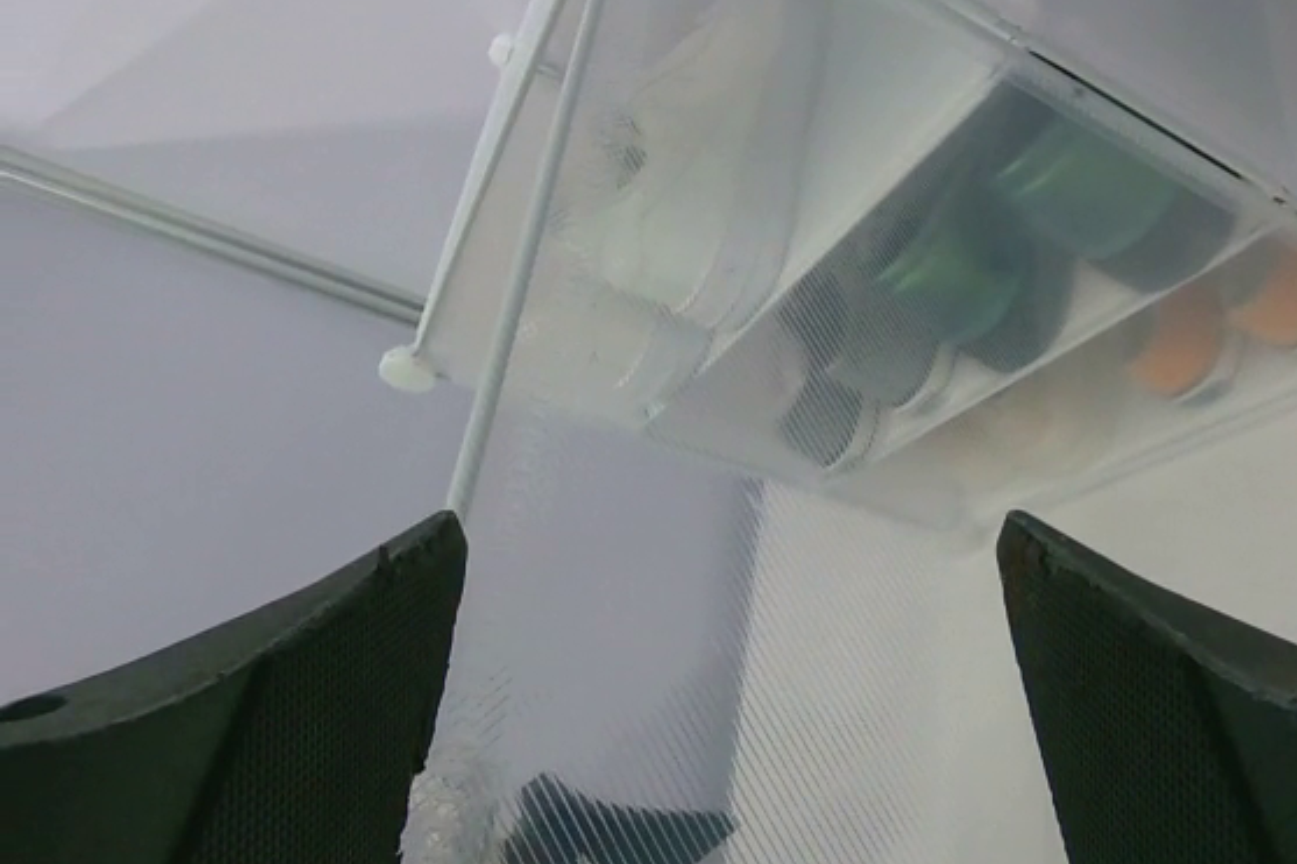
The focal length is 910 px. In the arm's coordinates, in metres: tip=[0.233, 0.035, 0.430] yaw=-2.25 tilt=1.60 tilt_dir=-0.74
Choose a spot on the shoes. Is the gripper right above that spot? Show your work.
Shoes: at (1025, 227)
Going straight down, the gripper lands: right of the picture
Offset right in the picture ≈ -0.059 m
Offset up in the picture ≈ 0.285 m
Picture right, in the arm's axes = (cos(yaw), sin(yaw)) = (cos(-2.25), sin(-2.25)) = (-0.628, -0.778)
Picture up, in the arm's axes = (-sin(yaw), cos(yaw)) = (0.778, -0.628)
Move = offset right * picture right + offset up * picture up = -0.059 * (-0.628, -0.778) + 0.285 * (0.778, -0.628) = (0.259, -0.133) m
New position = tip + move = (0.233, 0.035) + (0.259, -0.133) = (0.492, -0.098) m
Distance to move = sqrt(0.259^2 + (-0.133)^2) = 0.291 m
Lined up (within 0.02 m)? 0.291 >= 0.02, so no
